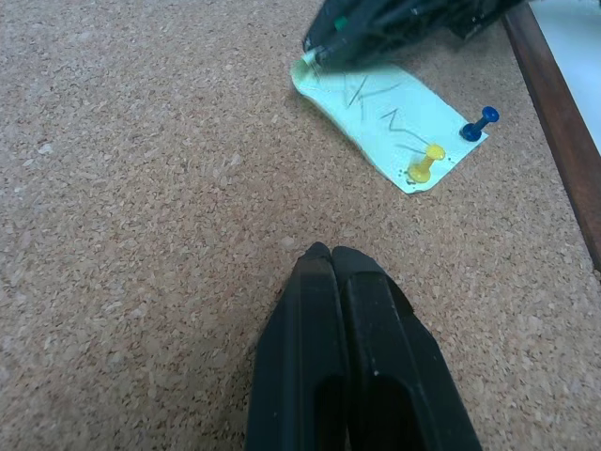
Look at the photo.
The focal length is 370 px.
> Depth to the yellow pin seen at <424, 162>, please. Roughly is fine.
12 centimeters
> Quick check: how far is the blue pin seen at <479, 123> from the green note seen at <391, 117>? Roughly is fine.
3 centimeters
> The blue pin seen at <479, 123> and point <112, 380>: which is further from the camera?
the blue pin seen at <479, 123>
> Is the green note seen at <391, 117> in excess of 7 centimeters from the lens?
yes
